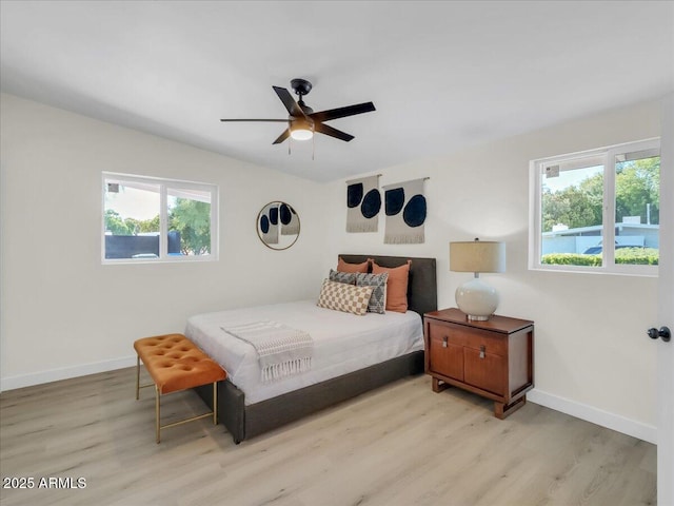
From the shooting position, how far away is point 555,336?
2.64 m

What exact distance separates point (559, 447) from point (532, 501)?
0.63m

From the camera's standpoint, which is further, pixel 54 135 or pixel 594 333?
pixel 54 135

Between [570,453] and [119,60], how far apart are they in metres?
4.03

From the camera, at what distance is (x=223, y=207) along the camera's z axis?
412cm

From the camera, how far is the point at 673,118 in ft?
4.45

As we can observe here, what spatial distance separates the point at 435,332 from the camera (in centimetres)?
294

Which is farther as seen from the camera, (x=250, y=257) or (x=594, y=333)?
(x=250, y=257)

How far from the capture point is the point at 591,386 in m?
2.46

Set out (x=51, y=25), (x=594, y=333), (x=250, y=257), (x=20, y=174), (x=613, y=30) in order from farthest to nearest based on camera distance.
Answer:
(x=250, y=257)
(x=20, y=174)
(x=594, y=333)
(x=51, y=25)
(x=613, y=30)

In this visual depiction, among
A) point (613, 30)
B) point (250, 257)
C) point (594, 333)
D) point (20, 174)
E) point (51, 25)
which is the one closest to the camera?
point (613, 30)

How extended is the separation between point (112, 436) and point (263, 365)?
1.14m

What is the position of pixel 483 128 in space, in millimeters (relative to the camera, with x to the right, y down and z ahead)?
(1251, -1063, 2783)

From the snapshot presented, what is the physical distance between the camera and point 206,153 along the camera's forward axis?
4.00 meters

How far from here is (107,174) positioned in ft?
11.4

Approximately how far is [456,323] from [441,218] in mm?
1234

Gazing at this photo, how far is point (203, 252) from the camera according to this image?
411cm

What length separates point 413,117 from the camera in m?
2.73

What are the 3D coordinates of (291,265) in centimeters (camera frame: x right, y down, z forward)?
(-67, 18, 475)

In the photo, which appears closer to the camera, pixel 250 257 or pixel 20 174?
pixel 20 174

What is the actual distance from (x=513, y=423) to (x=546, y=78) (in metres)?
2.39

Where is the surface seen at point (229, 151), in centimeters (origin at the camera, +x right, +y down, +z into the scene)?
(-130, -123, 394)

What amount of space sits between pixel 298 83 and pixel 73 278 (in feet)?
9.58
